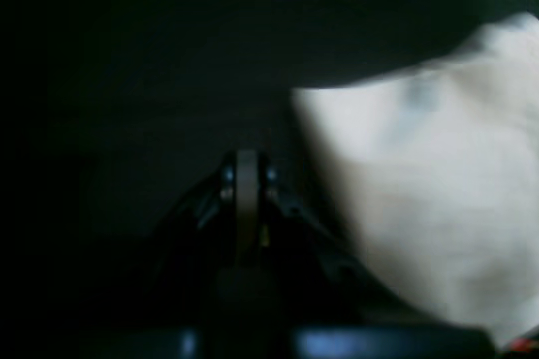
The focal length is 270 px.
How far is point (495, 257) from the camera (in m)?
0.185
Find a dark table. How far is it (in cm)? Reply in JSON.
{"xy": [120, 100], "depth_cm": 17.0}
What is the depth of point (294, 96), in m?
0.176
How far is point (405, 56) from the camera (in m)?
0.182
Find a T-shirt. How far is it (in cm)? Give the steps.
Position in the image: (443, 190)
Edges: (422, 63), (515, 338)
Apparent size = √((515 - 422)² + (338 - 63)²) = 290 px
Physical size ≈ 20.4 cm
Distance = focal length × physical size / apparent size = 270 × 20.4 / 290 = 19.0 cm
